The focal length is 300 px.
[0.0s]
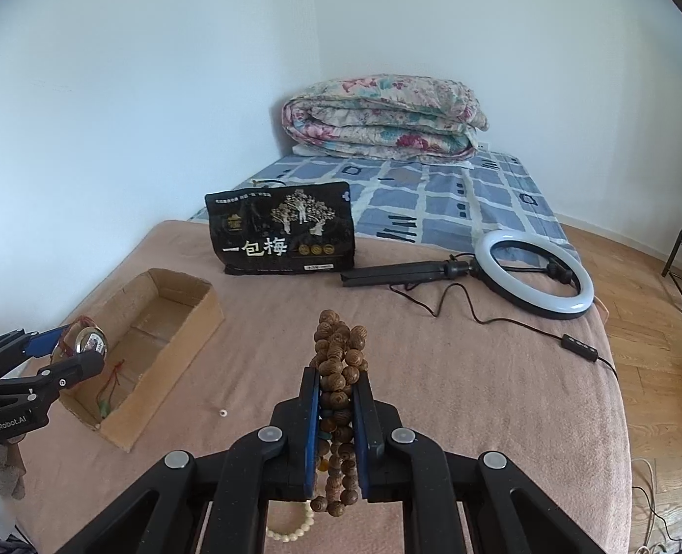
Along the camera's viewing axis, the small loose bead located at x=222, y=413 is 30.1cm out.
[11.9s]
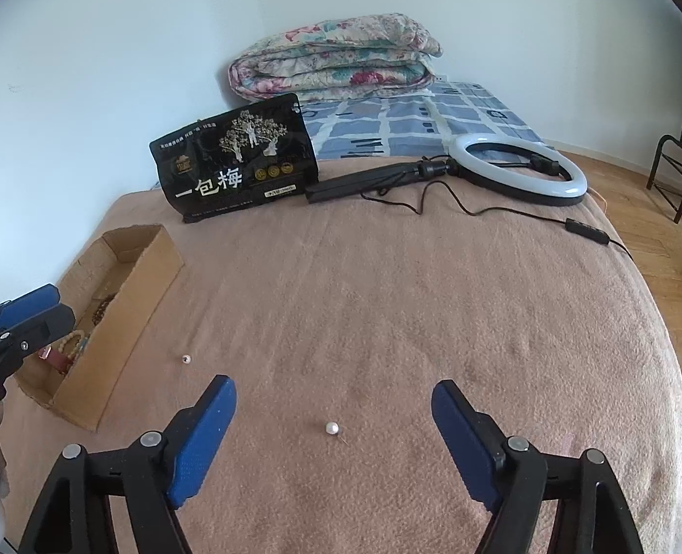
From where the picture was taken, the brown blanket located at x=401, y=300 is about 26.9cm away.
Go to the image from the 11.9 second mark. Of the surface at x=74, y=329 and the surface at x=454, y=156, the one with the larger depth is the surface at x=454, y=156.
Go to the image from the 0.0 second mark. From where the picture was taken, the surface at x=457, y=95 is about 81.5cm away.
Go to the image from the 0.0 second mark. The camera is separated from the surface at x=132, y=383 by 32.1cm.
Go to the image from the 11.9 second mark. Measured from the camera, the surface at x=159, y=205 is 51.9cm away.
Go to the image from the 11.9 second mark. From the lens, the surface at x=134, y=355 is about 26.4cm away.
